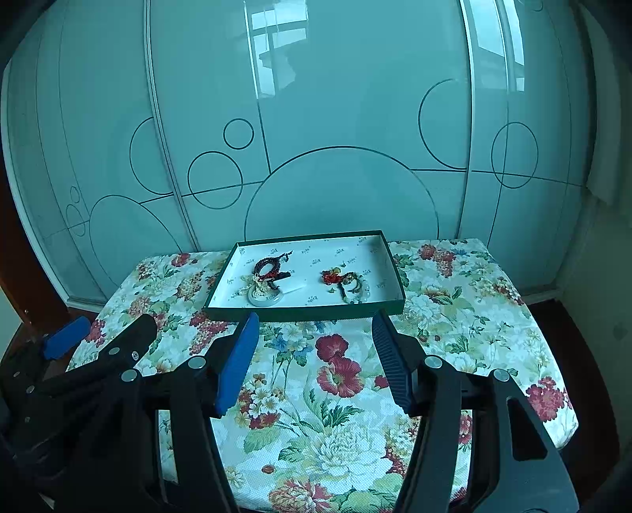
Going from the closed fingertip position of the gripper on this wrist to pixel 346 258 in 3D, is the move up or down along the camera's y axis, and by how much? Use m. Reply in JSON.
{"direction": "up", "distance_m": 0.028}

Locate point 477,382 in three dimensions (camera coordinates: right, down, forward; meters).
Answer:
(0.058, 0.046, 0.065)

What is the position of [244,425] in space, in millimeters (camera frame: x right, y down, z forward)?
(-91, 216, 242)

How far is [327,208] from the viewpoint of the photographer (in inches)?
21.97

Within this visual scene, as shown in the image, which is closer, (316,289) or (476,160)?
(316,289)

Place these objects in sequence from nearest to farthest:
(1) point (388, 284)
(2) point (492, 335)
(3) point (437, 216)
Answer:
(2) point (492, 335) < (1) point (388, 284) < (3) point (437, 216)

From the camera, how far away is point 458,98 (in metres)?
0.382

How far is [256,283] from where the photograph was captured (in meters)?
0.452

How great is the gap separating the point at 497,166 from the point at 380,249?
0.412m

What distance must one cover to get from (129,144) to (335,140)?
54.8cm

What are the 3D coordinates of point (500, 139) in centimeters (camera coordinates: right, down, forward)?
(47.2, -29.5, 43.9)

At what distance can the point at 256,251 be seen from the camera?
554 mm

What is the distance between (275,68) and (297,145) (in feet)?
0.586

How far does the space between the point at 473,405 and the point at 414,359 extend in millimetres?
30

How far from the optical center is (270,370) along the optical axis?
0.312 m

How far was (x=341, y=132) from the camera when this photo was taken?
0.458 meters

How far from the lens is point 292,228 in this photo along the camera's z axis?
59.4cm

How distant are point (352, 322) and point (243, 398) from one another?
0.201m

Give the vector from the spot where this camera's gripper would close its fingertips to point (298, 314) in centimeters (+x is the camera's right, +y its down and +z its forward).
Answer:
(-3.0, 5.7, 24.3)

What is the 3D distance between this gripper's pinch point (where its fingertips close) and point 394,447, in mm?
216

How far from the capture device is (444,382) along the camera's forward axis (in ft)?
0.207

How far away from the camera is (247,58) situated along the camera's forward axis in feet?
1.199

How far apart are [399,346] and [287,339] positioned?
29.6 cm

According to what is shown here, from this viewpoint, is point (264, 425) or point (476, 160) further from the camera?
point (476, 160)

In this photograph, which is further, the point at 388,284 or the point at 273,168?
the point at 273,168

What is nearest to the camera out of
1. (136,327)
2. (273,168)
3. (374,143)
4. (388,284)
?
(136,327)

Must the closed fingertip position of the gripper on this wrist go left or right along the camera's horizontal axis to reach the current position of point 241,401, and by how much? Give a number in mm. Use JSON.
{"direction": "left", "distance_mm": 101}
